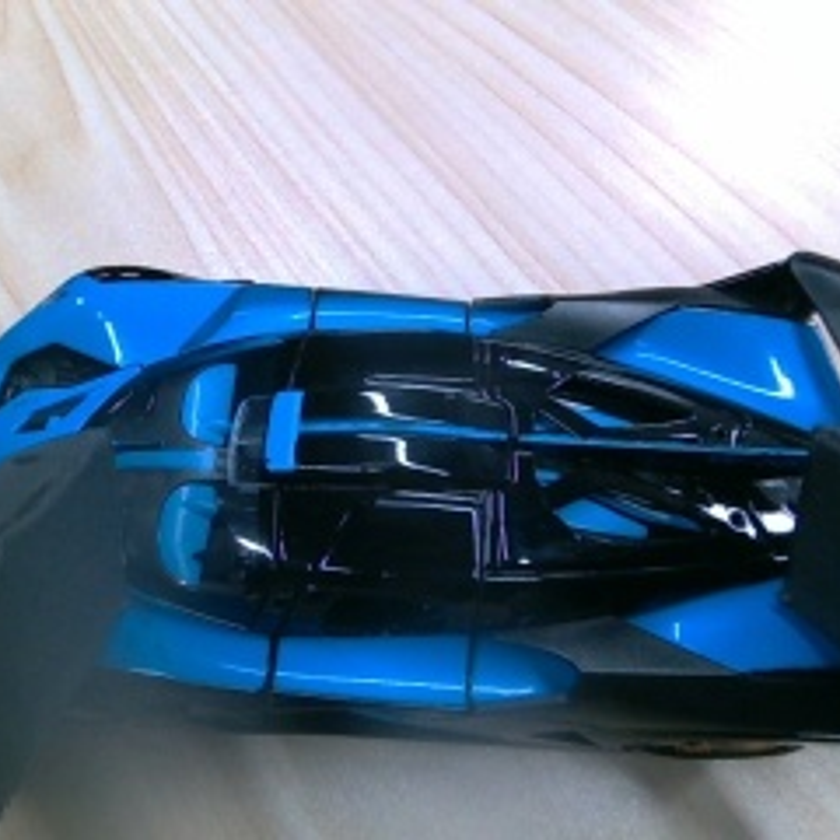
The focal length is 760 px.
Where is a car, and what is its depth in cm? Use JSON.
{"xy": [456, 495], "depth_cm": 9.2}
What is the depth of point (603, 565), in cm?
9.3
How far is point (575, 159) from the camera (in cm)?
17.2
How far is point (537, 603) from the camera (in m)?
0.091
